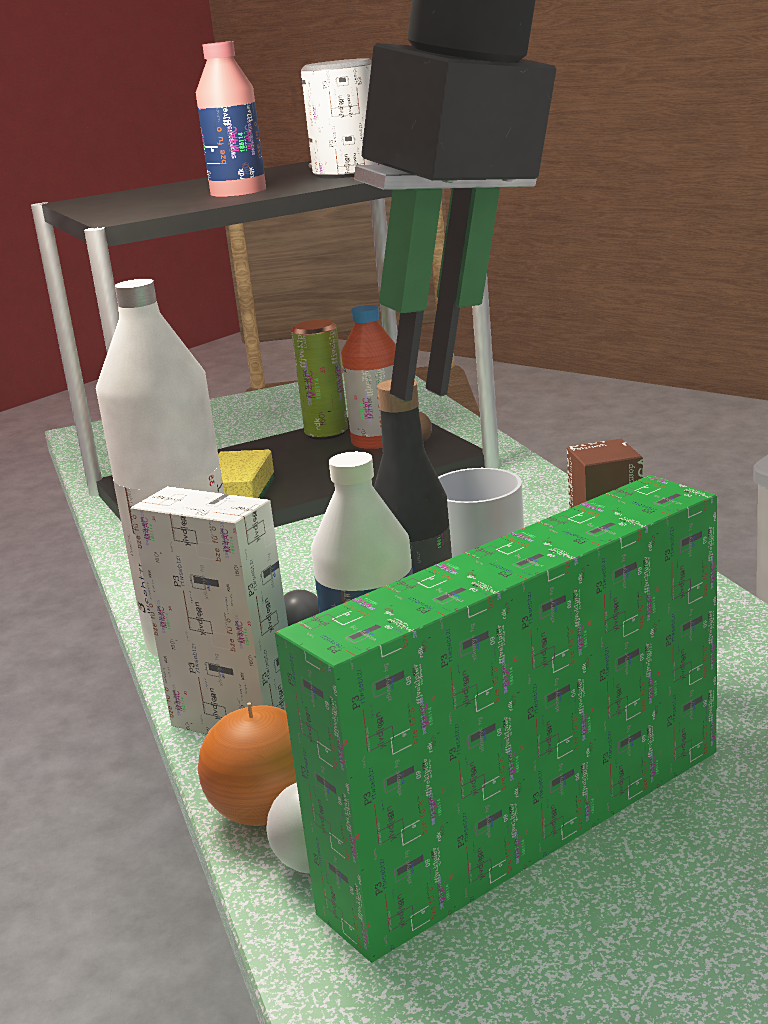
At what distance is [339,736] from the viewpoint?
663 millimetres

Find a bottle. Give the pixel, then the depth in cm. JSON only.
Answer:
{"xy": [229, 124], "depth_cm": 123.3}

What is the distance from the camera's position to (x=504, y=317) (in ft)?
13.450

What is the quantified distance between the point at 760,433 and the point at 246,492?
2.310m

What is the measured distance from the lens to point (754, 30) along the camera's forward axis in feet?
10.595

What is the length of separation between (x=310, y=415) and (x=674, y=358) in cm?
243.2

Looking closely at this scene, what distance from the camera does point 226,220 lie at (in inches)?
47.28

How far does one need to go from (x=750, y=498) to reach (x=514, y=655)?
7.713 feet

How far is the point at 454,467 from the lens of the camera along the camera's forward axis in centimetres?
139.9

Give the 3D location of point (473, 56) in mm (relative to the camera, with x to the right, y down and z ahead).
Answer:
(35, -178, 497)

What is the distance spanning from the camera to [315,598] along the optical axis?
3.527 feet

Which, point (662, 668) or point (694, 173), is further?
point (694, 173)

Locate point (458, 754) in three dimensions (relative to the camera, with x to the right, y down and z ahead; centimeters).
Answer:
(4.2, 13.6, 71.7)

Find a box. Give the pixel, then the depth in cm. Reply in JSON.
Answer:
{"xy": [212, 601], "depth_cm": 90.1}

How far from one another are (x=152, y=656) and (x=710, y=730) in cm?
47.4

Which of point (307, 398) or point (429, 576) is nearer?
point (429, 576)

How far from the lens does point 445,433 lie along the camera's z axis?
1491 mm

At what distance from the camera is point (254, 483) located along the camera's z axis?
4.346 feet
